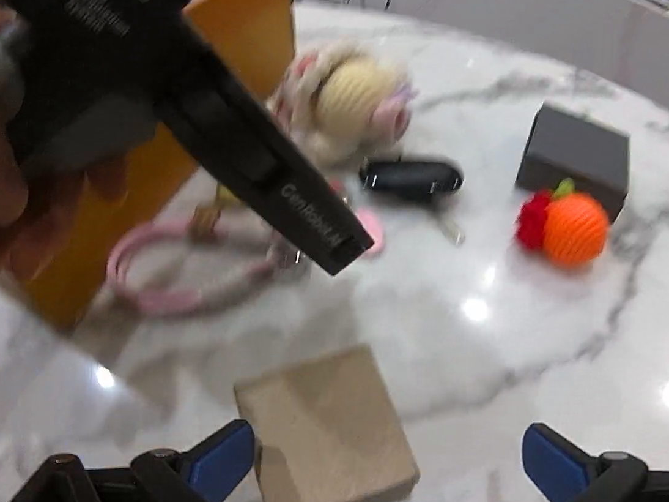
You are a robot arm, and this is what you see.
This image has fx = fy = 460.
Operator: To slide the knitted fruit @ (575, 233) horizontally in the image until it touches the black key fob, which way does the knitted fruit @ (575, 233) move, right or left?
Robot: Left
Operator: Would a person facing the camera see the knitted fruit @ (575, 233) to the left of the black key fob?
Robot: Yes
